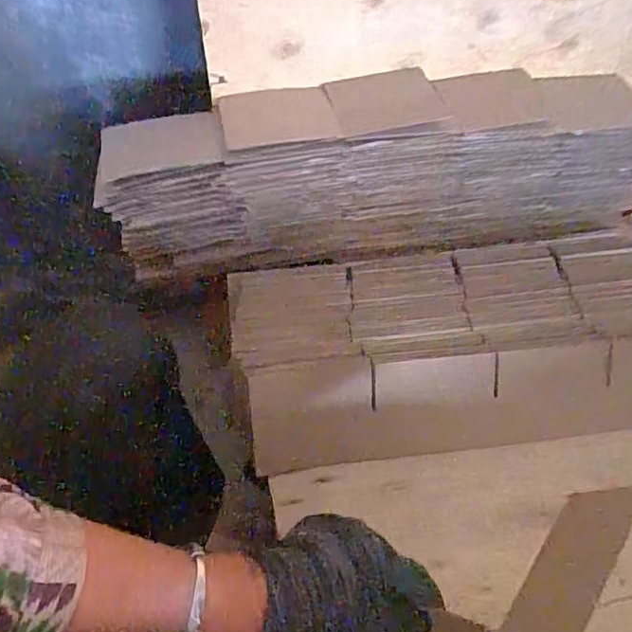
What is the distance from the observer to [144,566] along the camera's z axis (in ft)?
1.118

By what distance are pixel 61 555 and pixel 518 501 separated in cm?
44.2

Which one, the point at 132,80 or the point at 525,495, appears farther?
the point at 132,80

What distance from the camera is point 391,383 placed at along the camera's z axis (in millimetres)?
570

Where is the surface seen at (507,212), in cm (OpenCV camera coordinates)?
(23.3, -12.6, 68.2)

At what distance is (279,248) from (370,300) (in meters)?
0.127

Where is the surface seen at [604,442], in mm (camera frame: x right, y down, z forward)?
(310, 137, 606)

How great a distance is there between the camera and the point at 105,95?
69.3cm

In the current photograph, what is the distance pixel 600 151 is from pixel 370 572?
0.520m

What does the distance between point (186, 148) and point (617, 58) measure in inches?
19.91

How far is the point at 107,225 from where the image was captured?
60.1 cm

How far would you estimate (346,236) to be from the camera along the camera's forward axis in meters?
0.673

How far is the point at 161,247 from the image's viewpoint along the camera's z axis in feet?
2.068

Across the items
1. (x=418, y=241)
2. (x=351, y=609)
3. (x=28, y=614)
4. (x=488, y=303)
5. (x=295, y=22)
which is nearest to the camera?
(x=28, y=614)

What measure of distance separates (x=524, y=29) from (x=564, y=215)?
226 mm

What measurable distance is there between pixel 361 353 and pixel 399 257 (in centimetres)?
16.5

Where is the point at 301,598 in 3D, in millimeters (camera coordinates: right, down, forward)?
(-9, 181, 353)

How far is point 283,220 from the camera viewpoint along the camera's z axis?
0.636m

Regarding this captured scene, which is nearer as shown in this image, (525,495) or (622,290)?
(525,495)

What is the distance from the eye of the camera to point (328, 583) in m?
0.366

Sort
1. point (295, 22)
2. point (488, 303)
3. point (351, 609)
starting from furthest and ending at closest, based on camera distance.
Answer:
point (488, 303)
point (295, 22)
point (351, 609)

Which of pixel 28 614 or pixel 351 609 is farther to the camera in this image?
pixel 351 609

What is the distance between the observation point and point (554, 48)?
0.618 m
